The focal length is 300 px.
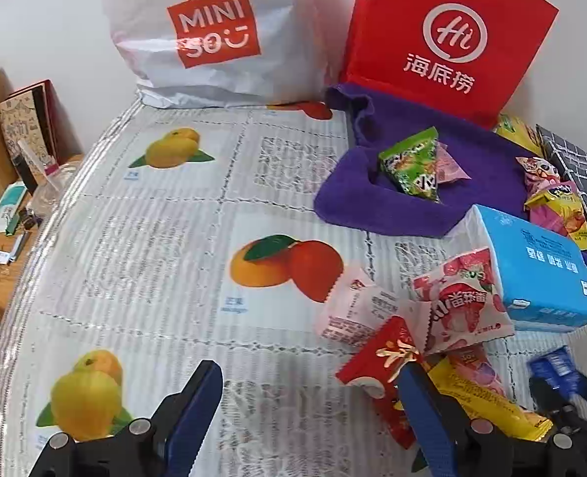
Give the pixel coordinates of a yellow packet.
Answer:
[487,398]

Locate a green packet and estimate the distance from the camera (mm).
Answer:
(411, 169), 247 mm

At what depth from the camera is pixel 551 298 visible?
0.16 metres

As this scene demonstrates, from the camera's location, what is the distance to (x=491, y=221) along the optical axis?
0.20 metres

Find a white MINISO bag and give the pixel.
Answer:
(212, 27)

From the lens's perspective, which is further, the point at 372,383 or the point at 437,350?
the point at 437,350

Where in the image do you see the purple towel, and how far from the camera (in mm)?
(394, 201), 228 mm

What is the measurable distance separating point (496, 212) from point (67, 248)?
35.4 centimetres

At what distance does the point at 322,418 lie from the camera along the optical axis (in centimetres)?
15.5

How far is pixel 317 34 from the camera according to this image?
0.997 feet

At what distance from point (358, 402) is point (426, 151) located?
8.55 inches

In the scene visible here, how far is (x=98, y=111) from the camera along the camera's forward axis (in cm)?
49.0

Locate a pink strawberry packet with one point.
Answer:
[463, 300]

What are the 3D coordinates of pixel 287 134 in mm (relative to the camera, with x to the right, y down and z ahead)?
(-8, -114, 320)

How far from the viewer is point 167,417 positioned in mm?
70

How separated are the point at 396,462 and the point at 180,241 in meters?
0.21

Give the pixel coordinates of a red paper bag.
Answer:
(443, 37)

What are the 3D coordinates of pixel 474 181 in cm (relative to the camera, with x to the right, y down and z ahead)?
(21.8, -7.8, 32.1)

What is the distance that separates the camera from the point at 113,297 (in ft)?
0.61

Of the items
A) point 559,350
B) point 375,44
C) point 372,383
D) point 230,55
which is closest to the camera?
point 372,383

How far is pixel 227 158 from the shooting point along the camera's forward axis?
0.934ft

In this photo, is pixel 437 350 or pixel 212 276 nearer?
pixel 437 350

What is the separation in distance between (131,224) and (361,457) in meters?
0.24
